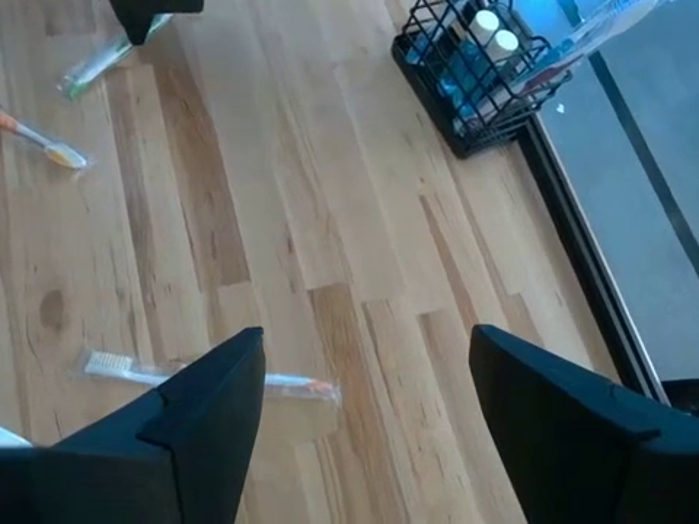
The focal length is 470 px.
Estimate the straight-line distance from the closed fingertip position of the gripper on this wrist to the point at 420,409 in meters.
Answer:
0.317

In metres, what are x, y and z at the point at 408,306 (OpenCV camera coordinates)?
(0.053, 0.040, 0.431)

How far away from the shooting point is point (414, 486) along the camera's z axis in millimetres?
381

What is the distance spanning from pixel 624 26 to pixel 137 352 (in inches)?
17.55

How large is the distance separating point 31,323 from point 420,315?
317mm

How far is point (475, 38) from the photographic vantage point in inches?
17.02

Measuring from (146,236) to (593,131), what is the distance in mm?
1850

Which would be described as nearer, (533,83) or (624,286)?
(533,83)

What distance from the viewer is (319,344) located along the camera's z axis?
398 mm

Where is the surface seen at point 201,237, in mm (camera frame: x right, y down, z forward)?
(-127, -21, 401)

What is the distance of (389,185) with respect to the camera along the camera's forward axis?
0.468 metres

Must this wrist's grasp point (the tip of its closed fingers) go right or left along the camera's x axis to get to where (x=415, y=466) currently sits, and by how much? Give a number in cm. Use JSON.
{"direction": "right", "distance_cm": 4.8}

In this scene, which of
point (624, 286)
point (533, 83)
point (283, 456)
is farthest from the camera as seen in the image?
point (624, 286)

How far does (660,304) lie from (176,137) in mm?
1702

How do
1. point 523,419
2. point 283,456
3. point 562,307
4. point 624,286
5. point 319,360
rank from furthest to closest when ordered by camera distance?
point 624,286 > point 562,307 > point 319,360 > point 283,456 > point 523,419

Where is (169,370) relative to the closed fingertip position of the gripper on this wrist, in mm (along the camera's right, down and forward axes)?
(-146, 66, 250)

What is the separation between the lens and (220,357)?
0.087 m

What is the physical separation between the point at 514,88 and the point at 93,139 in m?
0.378

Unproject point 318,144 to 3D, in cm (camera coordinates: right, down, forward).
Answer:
(-3.1, -11.5, 46.2)

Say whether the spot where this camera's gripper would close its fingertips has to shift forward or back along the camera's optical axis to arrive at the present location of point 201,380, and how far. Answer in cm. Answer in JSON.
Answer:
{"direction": "back", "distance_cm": 3.4}

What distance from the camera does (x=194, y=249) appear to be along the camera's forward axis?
39.6 cm

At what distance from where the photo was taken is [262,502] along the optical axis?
1.142 feet

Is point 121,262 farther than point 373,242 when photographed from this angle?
No

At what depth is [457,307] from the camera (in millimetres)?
444

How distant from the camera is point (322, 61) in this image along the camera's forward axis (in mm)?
496

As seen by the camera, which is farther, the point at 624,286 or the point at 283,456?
the point at 624,286

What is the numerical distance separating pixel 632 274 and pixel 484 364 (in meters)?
1.781
